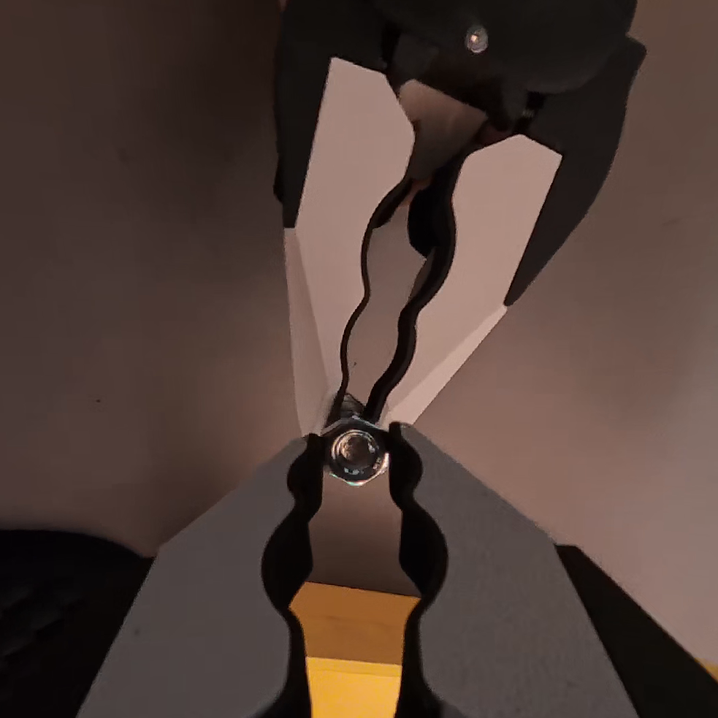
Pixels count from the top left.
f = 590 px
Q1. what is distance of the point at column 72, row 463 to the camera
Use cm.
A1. 25.0 cm

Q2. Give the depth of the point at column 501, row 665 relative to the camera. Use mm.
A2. 69 mm

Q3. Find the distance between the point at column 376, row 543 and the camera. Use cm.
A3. 29.1 cm

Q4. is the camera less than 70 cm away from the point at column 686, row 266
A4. Yes

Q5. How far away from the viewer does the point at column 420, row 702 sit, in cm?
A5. 6.4 cm

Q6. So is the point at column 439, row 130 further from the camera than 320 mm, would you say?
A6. No

